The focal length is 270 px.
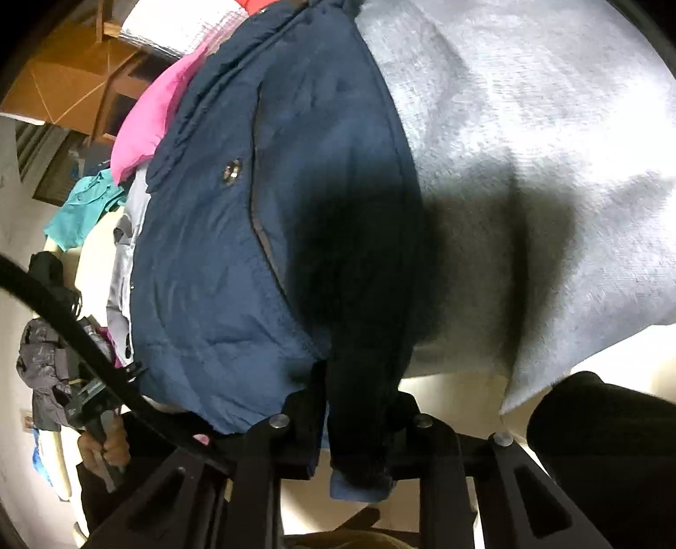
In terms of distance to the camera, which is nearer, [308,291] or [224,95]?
[308,291]

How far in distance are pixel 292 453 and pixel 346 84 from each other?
138 millimetres

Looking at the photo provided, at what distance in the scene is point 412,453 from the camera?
6.1cm

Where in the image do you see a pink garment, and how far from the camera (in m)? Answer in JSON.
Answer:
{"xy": [154, 112], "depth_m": 0.484}

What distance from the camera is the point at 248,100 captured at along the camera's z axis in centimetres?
14.2

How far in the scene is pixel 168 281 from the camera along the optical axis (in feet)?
0.52

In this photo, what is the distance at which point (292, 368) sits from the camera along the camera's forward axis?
0.367 ft

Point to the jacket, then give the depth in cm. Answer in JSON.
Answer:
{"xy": [253, 237], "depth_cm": 11.0}

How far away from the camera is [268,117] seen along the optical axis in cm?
11.2

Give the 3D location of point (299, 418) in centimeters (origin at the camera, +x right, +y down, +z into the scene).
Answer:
(-1.3, 4.7, 7.8)

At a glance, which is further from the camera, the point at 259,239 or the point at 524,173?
the point at 259,239

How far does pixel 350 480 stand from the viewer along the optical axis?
0.260 feet

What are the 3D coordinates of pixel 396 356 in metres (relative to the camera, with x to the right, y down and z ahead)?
(0.020, 0.028, 0.085)

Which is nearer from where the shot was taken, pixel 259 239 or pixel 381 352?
pixel 381 352

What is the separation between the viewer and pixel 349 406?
0.275ft

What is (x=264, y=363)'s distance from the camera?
0.390ft

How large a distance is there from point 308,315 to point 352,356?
0.02 meters

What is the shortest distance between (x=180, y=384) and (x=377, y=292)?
18.7 cm

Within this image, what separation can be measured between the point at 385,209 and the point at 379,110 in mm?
41
